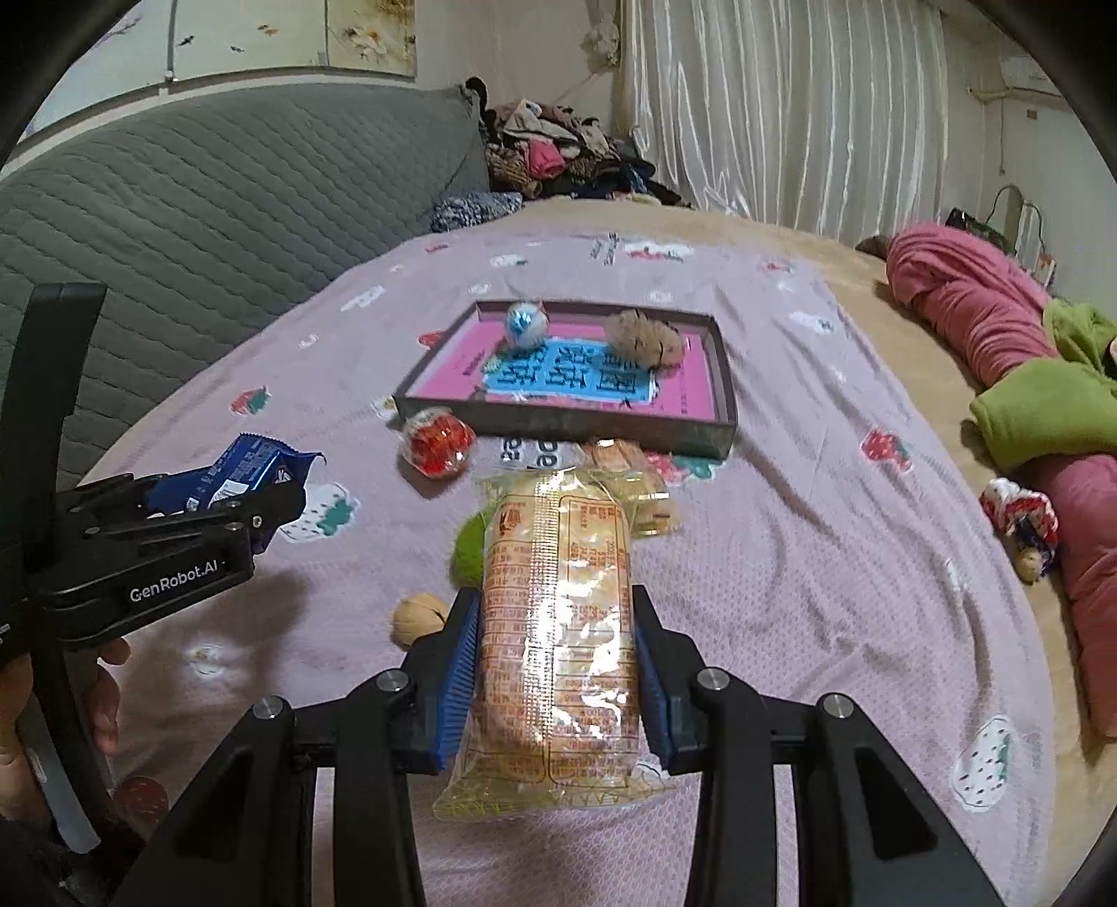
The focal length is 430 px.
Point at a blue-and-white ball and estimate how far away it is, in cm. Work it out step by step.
Location: (525, 322)
Edges: (505, 325), (548, 325)
Apparent size = 548 - 505 = 43 px
Actual size: about 4.7 cm
Depth = focal length * actual size / apparent size = 430 * 4.7 / 43 = 47.0 cm
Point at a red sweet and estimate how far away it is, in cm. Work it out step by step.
Location: (436, 439)
Edges: (417, 468), (457, 417)
Apparent size = sqrt((457 - 417)^2 + (468 - 417)^2) = 65 px
Actual size: about 4.9 cm
Depth = focal length * actual size / apparent size = 430 * 4.9 / 65 = 32.4 cm
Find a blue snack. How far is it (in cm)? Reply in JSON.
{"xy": [257, 461], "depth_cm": 17.0}
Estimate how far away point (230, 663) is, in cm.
20.1
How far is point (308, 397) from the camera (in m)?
0.42
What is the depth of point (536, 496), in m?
0.12
